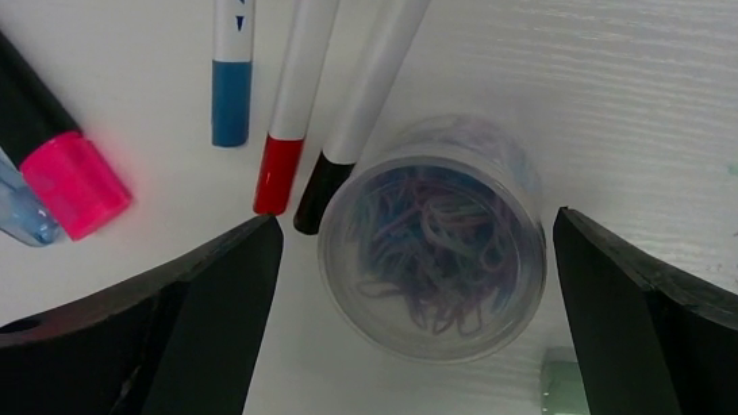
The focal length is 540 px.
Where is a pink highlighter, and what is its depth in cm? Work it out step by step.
Location: (61, 165)
Endpoints: (12, 160), (69, 116)
Apparent size = sqrt((69 - 12)^2 + (160 - 116)^2) = 72 px
Physical size ≈ 2.5 cm
Distance = focal length * physical size / apparent size = 540 * 2.5 / 72 = 18.8 cm
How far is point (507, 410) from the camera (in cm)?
20.4
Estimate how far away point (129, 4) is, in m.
0.186
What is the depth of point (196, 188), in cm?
20.0
